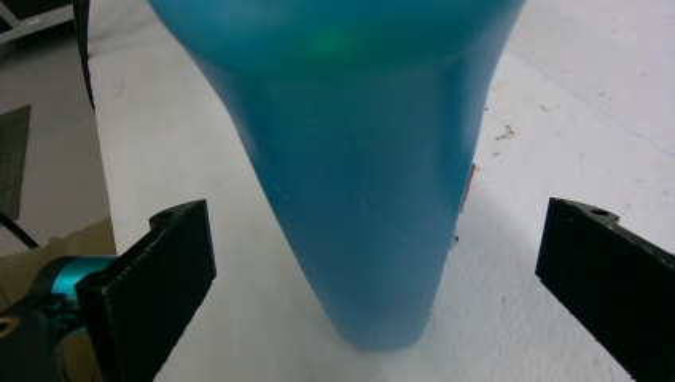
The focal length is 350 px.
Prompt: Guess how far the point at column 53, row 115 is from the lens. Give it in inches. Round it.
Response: 56 inches

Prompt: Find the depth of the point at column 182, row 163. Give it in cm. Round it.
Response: 24 centimeters

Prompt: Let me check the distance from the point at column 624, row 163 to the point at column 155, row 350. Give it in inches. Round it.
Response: 9 inches

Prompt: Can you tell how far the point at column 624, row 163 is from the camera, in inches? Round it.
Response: 8 inches

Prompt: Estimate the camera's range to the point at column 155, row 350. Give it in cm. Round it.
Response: 7 centimeters

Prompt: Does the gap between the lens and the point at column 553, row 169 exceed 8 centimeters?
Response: yes

